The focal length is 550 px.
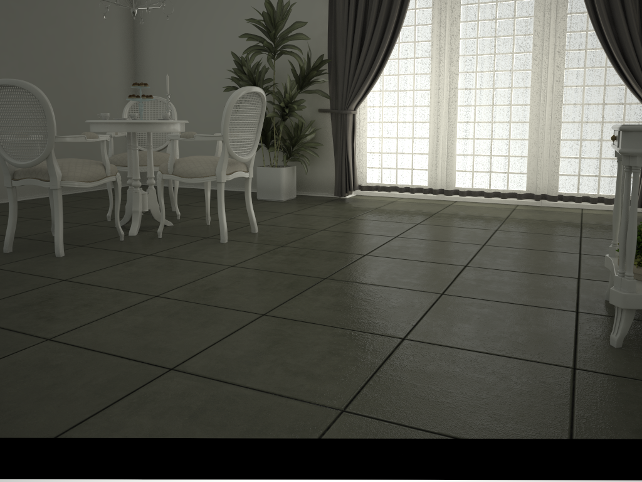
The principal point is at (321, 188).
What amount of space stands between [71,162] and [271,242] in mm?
1388

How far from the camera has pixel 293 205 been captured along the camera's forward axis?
5510mm

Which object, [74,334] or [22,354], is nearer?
[22,354]

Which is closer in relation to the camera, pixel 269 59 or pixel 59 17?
pixel 269 59

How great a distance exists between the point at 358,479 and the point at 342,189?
14.4 ft

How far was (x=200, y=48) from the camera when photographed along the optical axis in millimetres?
6751

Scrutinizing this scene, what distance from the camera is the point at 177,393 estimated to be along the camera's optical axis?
1664 mm

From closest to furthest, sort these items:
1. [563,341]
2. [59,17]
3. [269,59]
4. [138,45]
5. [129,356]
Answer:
[129,356] → [563,341] → [269,59] → [59,17] → [138,45]

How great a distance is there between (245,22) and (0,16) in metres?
2.51

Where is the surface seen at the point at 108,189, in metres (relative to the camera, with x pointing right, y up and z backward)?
(-1.75, 0.00, -4.56)

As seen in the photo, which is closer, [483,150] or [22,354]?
[22,354]

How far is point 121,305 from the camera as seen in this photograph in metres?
2.47

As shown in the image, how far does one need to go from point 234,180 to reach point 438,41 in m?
2.89

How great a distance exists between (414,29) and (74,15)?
3.86 metres

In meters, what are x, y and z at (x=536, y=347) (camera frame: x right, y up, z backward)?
(0.78, -0.58, -2.01)

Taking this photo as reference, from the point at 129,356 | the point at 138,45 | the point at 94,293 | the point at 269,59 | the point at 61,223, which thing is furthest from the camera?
the point at 138,45

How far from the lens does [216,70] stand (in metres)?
6.68

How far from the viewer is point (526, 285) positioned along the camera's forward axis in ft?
9.16

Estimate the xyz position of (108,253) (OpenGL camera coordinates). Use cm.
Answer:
(-133, -40, -346)

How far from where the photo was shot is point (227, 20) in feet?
21.5

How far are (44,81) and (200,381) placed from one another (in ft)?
17.5

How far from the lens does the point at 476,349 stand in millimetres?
1993

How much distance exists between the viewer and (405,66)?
5580 mm
